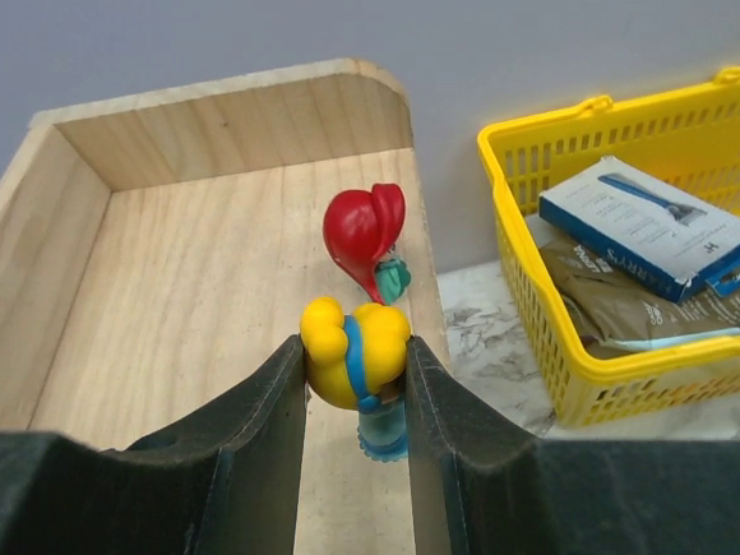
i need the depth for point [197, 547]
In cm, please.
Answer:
Somewhere near 6.1 centimetres.
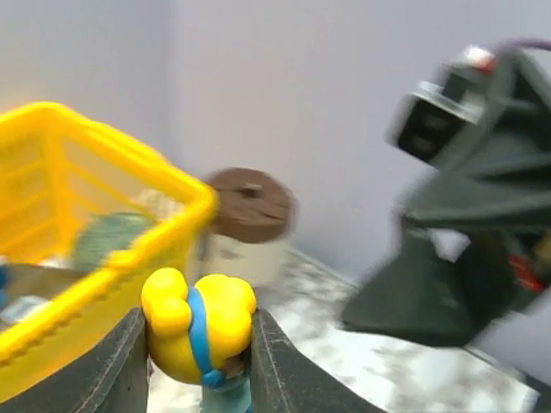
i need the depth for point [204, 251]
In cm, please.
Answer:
Somewhere near 63.7 centimetres.
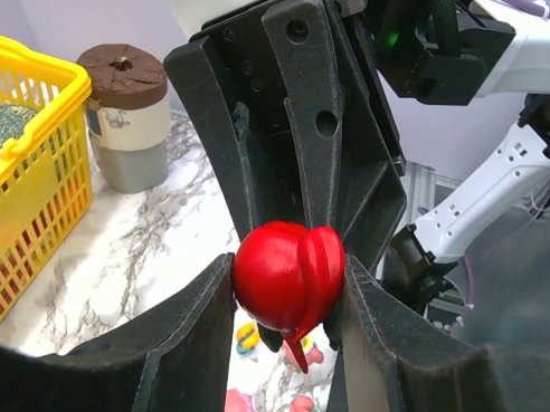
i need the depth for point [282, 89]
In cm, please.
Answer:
Somewhere near 17.9 centimetres.
